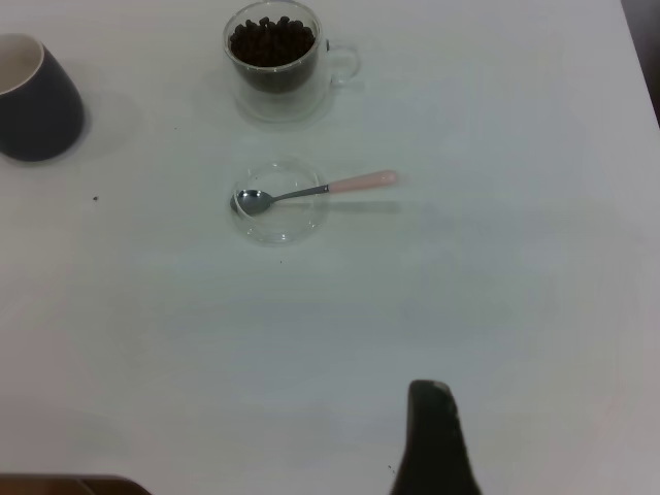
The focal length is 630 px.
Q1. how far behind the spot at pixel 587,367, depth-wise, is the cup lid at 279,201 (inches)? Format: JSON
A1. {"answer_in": 3.4}

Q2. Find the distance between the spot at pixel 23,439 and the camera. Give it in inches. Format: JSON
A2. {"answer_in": 18.3}

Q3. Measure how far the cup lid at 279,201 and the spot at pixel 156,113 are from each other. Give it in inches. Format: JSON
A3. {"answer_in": 6.4}

